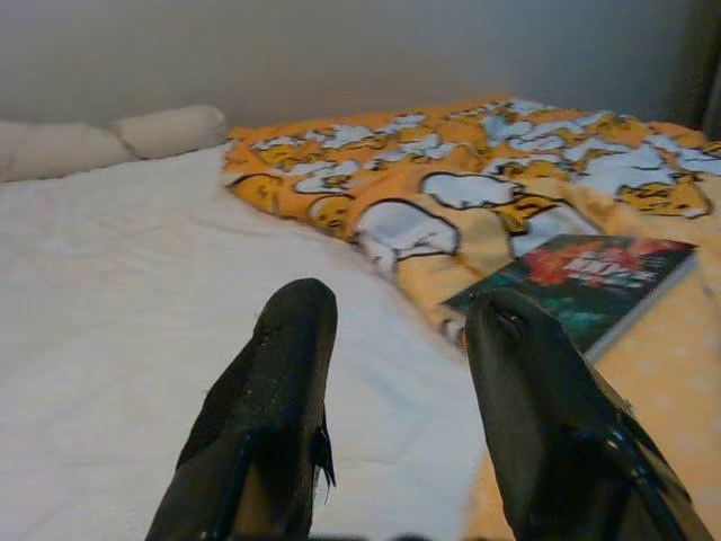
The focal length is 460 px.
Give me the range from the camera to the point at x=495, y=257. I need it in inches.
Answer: Somewhere near 19.0 in.
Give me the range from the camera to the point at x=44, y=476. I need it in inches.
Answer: Somewhere near 13.7 in.
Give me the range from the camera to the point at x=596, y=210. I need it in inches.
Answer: Somewhere near 20.1 in.
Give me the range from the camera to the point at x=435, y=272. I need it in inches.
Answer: Somewhere near 18.4 in.
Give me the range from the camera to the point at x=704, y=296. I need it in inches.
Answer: Somewhere near 14.4 in.
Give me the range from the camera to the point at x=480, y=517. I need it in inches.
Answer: Somewhere near 11.1 in.
